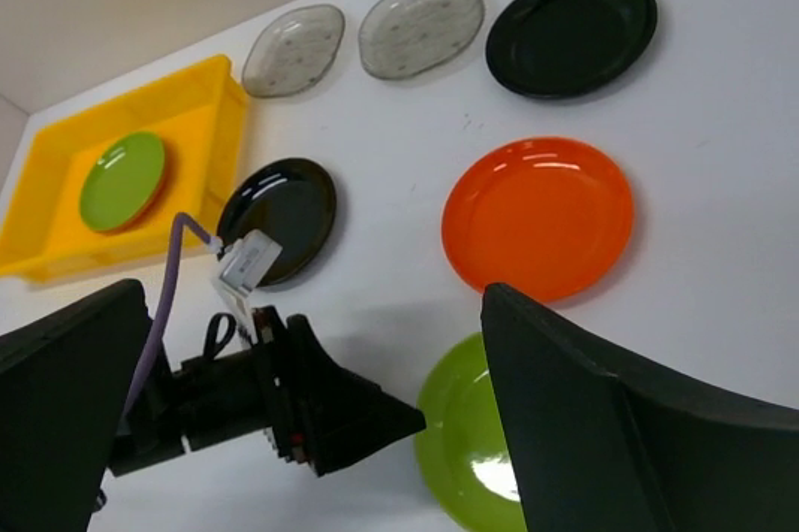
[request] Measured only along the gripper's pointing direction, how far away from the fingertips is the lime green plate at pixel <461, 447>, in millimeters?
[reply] Around 69 millimeters.
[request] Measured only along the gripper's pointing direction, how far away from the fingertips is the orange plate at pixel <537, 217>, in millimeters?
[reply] Around 234 millimeters.
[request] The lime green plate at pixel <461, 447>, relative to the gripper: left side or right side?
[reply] Right.
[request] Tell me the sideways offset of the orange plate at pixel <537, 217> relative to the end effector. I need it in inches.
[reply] Right by 6.8 inches.
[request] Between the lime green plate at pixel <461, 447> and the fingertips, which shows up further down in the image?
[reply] The lime green plate at pixel <461, 447>.
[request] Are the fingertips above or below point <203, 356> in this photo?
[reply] Above.
